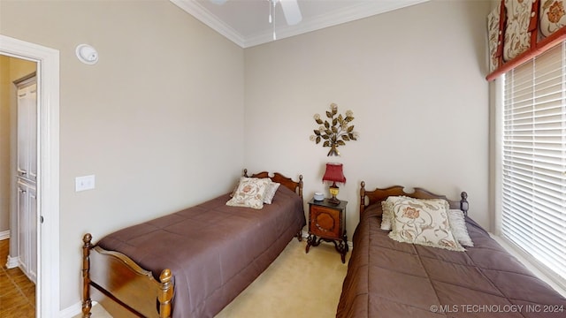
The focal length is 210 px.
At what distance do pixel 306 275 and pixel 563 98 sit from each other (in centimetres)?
255

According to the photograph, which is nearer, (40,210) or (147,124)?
(40,210)

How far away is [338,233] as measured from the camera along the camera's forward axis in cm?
268

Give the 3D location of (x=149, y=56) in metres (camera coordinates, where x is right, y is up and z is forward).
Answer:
(-1.44, 1.10, 2.29)

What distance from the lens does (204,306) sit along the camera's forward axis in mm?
1572

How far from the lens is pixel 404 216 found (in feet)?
6.62

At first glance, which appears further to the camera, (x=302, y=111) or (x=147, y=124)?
(x=302, y=111)

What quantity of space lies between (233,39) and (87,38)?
6.67 ft

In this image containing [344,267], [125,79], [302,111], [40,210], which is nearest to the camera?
[40,210]

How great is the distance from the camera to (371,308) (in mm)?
1107

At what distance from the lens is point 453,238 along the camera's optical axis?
181 cm

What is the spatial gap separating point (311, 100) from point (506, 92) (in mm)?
2088

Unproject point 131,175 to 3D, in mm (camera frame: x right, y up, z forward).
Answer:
(-1550, -167, 2180)

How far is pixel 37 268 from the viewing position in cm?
165

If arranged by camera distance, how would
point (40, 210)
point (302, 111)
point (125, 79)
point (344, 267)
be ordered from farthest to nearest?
point (302, 111) > point (344, 267) > point (125, 79) > point (40, 210)

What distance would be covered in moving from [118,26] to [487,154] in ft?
13.1

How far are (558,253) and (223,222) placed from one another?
2.58 metres

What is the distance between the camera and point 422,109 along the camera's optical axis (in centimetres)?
257

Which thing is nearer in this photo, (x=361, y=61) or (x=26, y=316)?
(x=26, y=316)

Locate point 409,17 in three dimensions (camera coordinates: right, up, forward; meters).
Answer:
(1.55, 1.74, 2.62)

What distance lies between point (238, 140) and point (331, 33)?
2159mm

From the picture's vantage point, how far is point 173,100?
101 inches

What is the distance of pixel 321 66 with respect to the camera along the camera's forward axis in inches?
123
